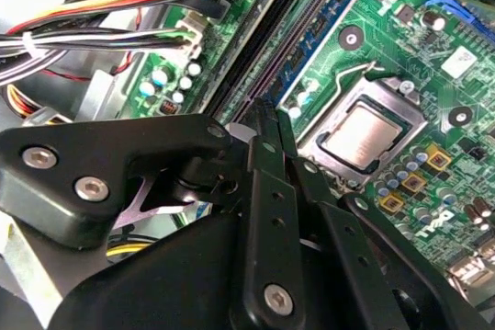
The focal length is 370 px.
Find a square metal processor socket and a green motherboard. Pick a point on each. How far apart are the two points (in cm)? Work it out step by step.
Square metal processor socket: pixel (365, 135), depth ~ 19.5 cm
Green motherboard: pixel (385, 72), depth ~ 18.2 cm
Difference in the image plane ~ 3.2 cm
Depth difference = 19.5 - 18.2 = 1.3 cm
Straight-line distance = sqrt(difference in the image plane**2 + depth difference**2) = sqrt(3.2**2 + 1.3**2) = 3.5 cm
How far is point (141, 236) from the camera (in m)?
0.222
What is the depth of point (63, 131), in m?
0.085
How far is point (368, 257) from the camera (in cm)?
8.8
